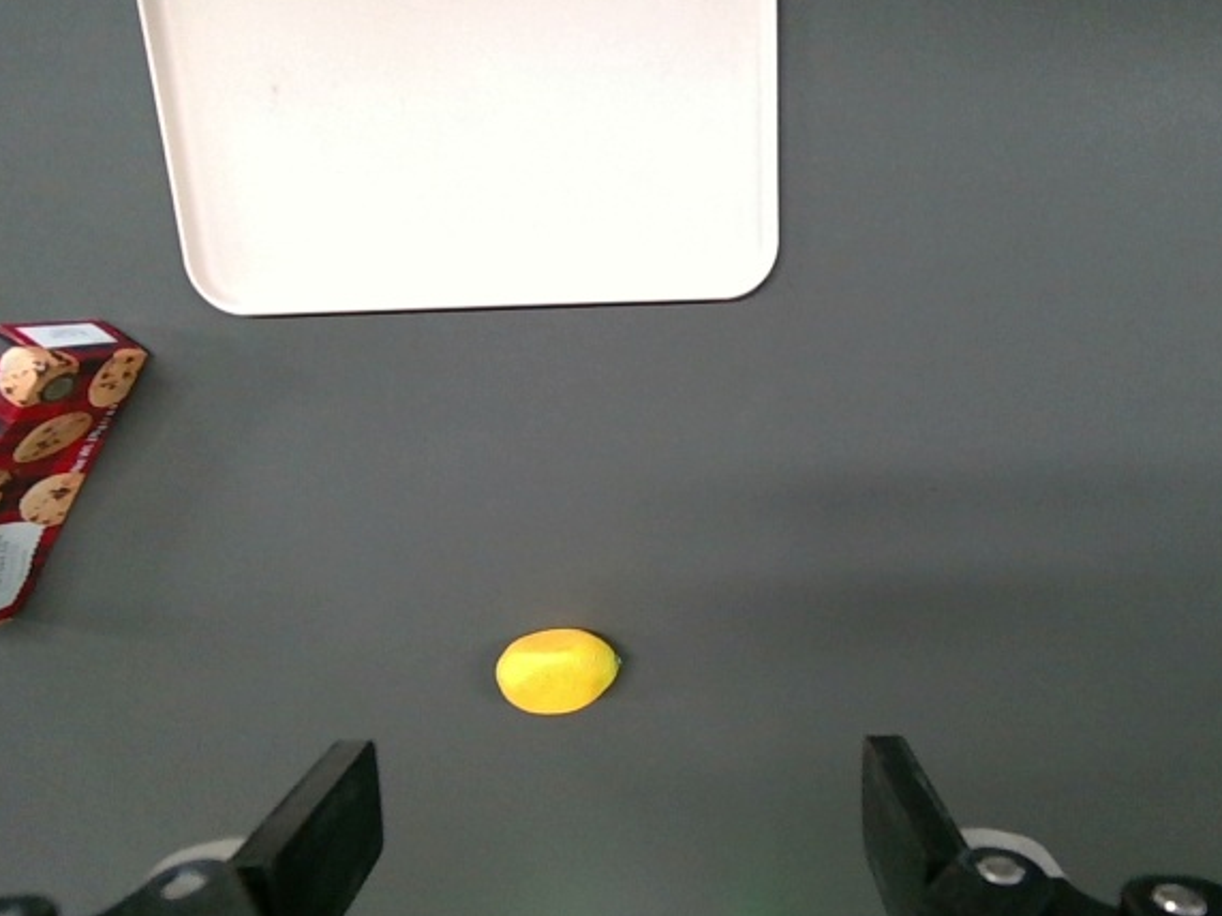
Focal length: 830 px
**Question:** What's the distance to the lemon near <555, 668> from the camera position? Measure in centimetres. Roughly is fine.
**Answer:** 56

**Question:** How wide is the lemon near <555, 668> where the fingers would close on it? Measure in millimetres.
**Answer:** 59

